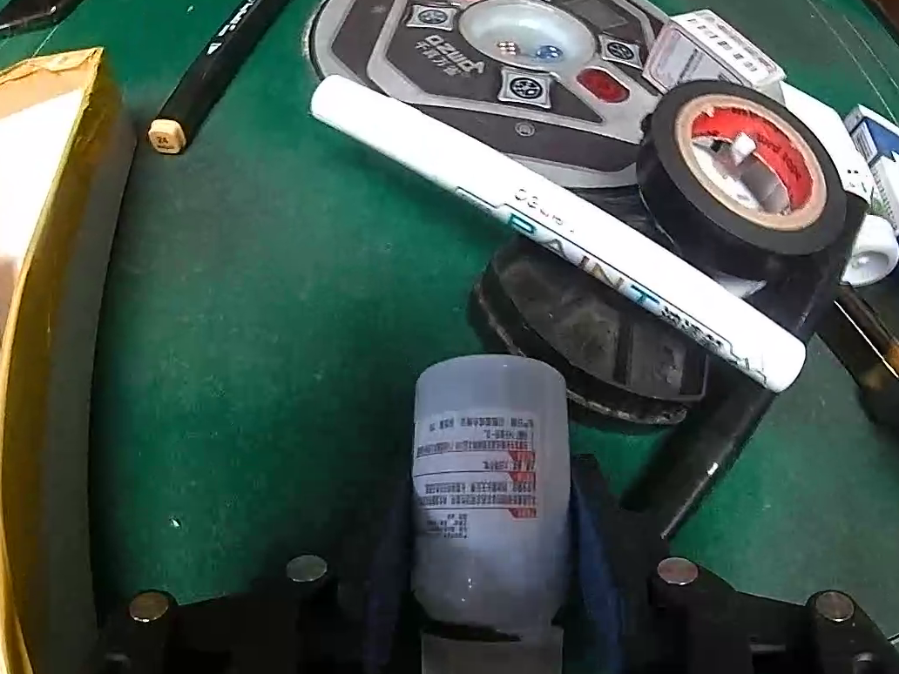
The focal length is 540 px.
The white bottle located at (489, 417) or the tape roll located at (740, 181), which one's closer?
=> The white bottle is in front.
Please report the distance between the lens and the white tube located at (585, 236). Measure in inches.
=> Roughly 5 inches from the viewpoint.
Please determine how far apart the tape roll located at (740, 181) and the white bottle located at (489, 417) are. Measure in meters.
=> ~0.10 meters
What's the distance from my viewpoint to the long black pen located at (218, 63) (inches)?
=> Depth: 7 inches.
